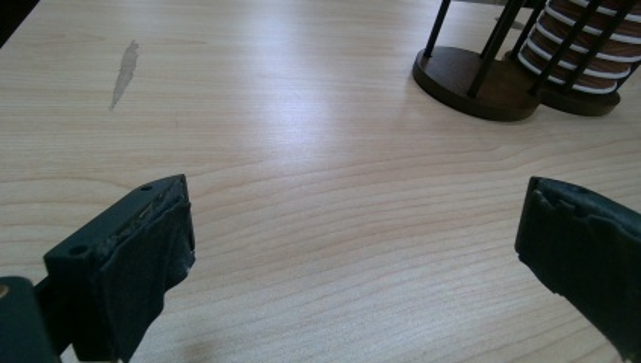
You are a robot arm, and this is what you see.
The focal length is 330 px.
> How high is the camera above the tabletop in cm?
It's 12.0 centimeters up.
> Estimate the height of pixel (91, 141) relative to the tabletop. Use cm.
It's 0.0 centimeters up.
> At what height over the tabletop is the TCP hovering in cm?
I'd estimate 3.8 centimeters.
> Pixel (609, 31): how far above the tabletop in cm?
It's 6.5 centimeters up.
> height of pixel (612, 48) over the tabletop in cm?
It's 5.3 centimeters up.
